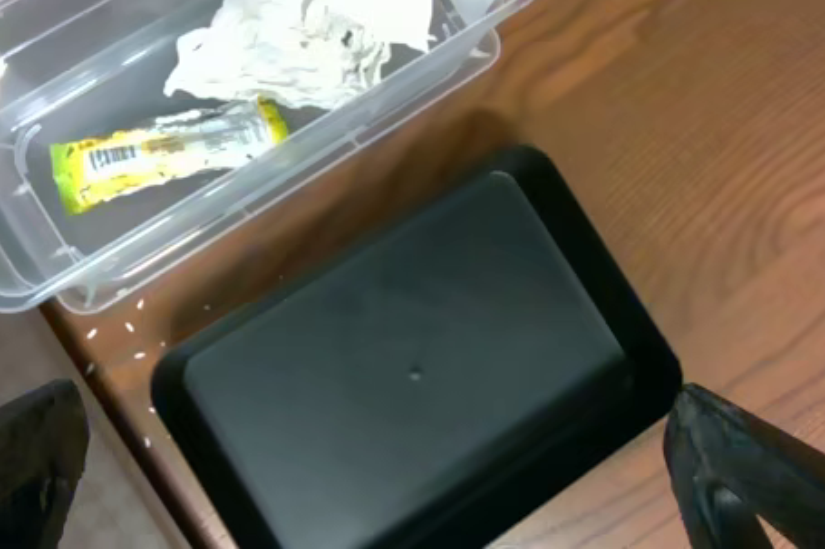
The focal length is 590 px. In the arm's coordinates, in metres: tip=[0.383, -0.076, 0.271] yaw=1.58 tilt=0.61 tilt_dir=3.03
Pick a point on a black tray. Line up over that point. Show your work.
Black tray: pixel (387, 406)
Going straight down, the gripper lands at: (333, 352)
Gap right in the image ≈ 0.035 m
Gap up in the image ≈ -0.034 m
Image right, in the arm's axes = (cos(yaw), sin(yaw)) = (cos(1.58), sin(1.58)) = (-0.009, 1.000)
Image up, in the arm's axes = (-sin(yaw), cos(yaw)) = (-1.000, -0.009)
Move = gap right × image right + gap up × image up = 0.035 × (-0.009, 1.000) + (-0.034) × (-1.000, -0.009) = (0.034, 0.035) m
Goal = tip + move = (0.383, -0.076) + (0.034, 0.035) = (0.417, -0.041) m
Distance to move = √(0.034² + 0.035²) = 0.049 m
Lined up already (within 0.02 m)? 0.049 ≥ 0.02, so no
